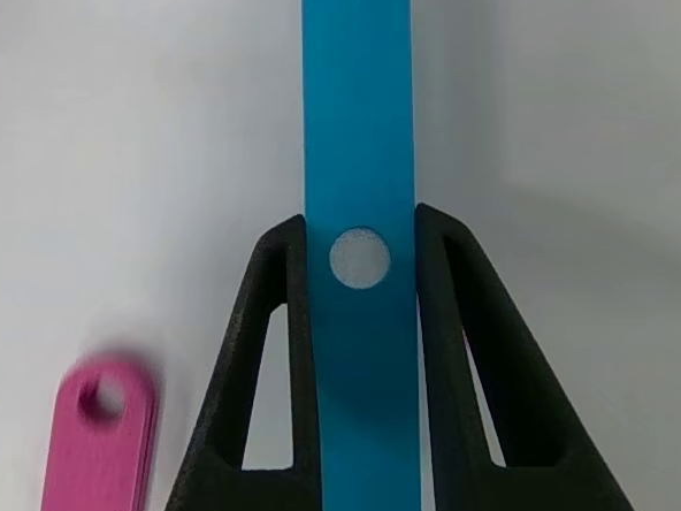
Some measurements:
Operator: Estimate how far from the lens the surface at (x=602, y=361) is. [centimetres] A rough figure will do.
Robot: about 14 cm
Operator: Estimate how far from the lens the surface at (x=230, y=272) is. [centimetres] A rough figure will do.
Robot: about 14 cm
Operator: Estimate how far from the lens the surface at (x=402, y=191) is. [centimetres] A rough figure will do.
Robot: about 13 cm
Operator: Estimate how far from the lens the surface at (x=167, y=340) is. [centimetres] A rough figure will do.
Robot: about 14 cm
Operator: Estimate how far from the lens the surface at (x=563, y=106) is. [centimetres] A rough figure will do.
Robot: about 14 cm
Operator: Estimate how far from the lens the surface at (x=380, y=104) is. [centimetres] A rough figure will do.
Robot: about 13 cm
